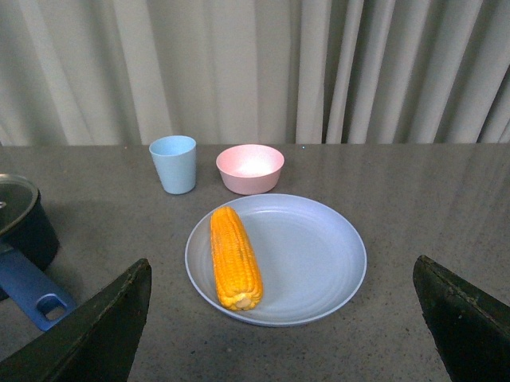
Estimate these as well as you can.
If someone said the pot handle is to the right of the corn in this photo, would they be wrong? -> yes
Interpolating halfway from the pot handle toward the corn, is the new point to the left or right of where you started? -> right
